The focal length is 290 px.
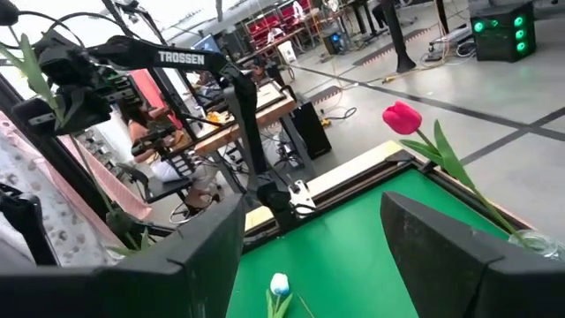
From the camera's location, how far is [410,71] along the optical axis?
4.236 meters

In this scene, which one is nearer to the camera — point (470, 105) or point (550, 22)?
point (470, 105)

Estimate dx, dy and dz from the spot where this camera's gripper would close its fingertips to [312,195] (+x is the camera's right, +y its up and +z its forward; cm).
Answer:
(8.4, -9.2, 75.5)

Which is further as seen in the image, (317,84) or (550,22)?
(317,84)

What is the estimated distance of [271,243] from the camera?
780 millimetres

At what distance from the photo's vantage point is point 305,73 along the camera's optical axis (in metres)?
5.773

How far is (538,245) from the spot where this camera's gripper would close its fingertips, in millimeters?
417

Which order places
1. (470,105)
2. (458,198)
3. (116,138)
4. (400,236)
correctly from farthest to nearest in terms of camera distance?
(116,138) → (470,105) → (458,198) → (400,236)

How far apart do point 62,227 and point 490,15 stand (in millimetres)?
5003

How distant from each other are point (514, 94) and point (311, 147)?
1.899m

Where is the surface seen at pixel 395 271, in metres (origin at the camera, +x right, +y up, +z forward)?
(0.215, -0.213, 0.539)

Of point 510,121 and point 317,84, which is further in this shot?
point 317,84

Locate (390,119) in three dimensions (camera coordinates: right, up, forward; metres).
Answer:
(0.145, 0.052, 0.380)

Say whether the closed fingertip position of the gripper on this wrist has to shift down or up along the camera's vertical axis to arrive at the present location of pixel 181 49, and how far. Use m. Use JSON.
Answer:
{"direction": "up", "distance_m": 0.245}

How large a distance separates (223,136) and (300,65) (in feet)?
14.707

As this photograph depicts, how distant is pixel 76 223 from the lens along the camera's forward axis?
9.840ft

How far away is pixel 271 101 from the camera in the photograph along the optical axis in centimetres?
227.2

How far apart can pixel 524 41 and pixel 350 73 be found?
2.635 metres

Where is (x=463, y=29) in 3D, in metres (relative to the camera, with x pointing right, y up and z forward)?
(2.636, 1.866, 4.094)

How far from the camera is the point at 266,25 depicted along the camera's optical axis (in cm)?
539.4

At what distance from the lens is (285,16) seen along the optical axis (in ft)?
17.840

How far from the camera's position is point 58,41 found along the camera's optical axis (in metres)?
0.468

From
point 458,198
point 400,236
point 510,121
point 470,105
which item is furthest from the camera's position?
point 470,105

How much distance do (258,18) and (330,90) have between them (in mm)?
2018

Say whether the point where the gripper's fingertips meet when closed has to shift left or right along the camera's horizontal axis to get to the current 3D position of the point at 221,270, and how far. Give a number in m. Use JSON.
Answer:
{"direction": "left", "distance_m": 0.028}

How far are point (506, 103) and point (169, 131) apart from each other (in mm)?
2942

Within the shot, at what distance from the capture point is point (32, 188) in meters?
2.713
